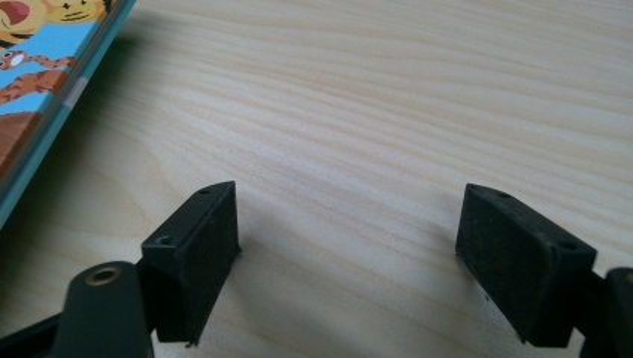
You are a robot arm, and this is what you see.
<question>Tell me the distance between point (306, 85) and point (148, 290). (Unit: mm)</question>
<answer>104 mm.</answer>
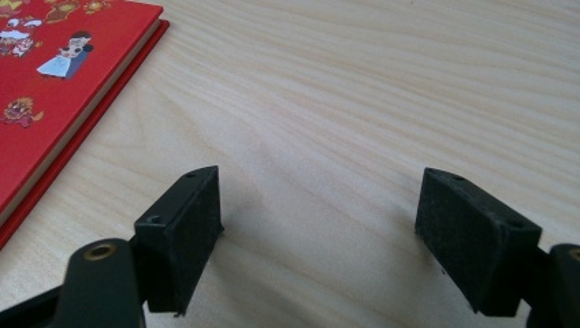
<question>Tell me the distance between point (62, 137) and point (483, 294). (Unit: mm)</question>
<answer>144 mm.</answer>
